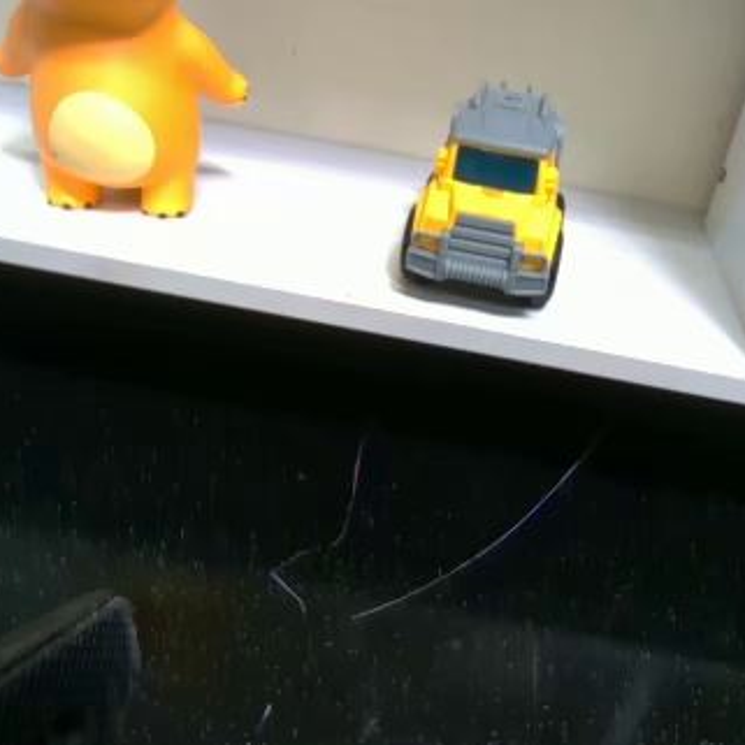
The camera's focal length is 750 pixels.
Wider than 2 centimetres? I mean the yellow truck at (486,198). Yes
How far is the yellow truck at (486,198) from where the picture was taken, in cm? 28.5
